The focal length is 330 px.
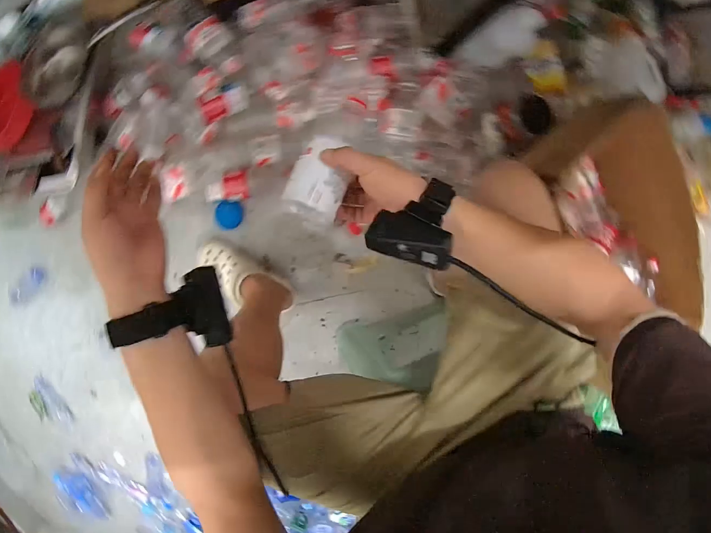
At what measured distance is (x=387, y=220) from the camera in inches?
10.76

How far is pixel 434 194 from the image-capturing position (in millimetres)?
292

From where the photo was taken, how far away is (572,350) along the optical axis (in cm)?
34.5

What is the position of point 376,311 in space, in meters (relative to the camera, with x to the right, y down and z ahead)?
(0.051, 0.108, 0.791)

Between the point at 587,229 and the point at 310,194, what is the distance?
2.169 feet

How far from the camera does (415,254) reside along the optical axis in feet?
0.86

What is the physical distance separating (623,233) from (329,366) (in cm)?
82.8

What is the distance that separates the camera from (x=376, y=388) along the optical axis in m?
0.46

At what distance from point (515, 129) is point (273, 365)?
2.223 ft

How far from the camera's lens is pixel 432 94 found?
56.4 centimetres

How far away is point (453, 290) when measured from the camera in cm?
40.0

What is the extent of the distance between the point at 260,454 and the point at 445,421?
0.707 feet

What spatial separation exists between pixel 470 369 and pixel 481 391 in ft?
0.10

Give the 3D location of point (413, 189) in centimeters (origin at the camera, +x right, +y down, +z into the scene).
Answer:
(5.1, -6.9, 29.0)

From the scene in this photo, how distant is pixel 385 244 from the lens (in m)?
0.27

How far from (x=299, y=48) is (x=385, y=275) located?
54.3cm

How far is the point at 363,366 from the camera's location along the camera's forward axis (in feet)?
2.65

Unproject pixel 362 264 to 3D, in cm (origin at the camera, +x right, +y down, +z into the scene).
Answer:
(1.6, -0.5, 75.2)
